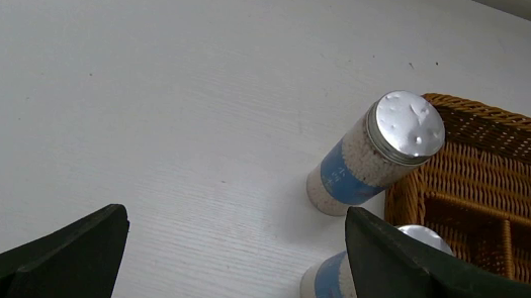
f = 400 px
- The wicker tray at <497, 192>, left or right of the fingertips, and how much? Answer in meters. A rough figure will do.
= 0.29 to the right
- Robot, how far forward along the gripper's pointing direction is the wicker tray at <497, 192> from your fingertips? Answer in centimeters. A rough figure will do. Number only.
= 19
